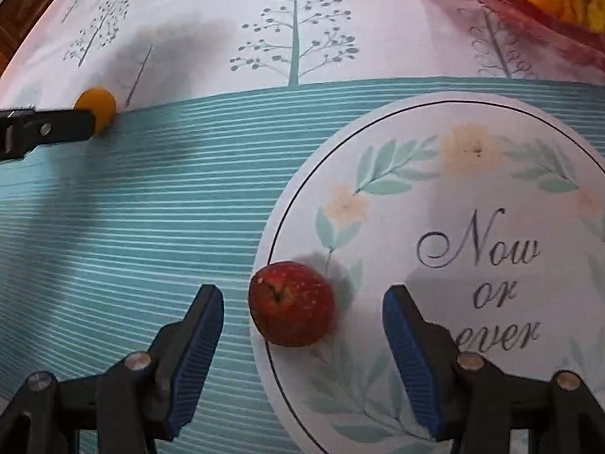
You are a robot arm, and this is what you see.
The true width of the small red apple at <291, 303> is 3 cm.
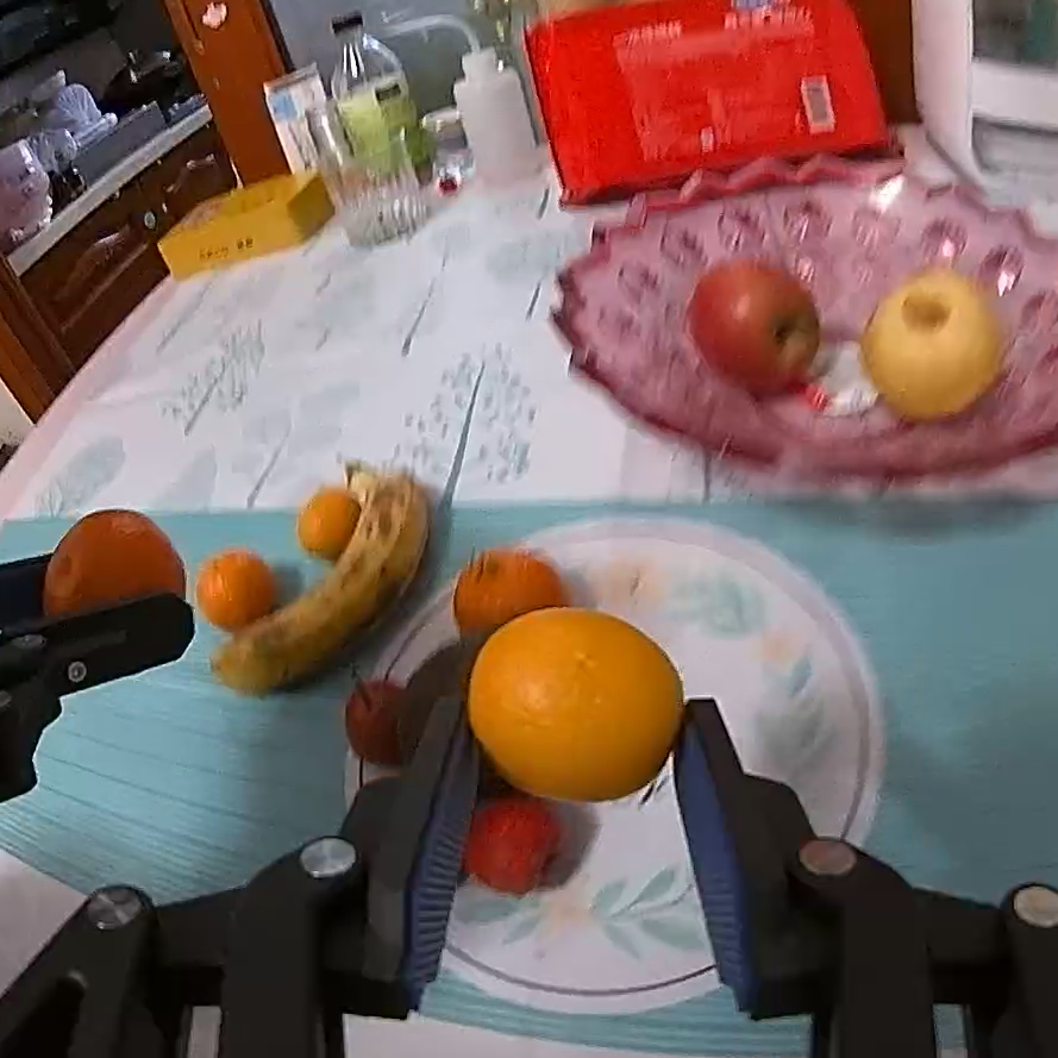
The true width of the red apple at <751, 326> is 7 cm.
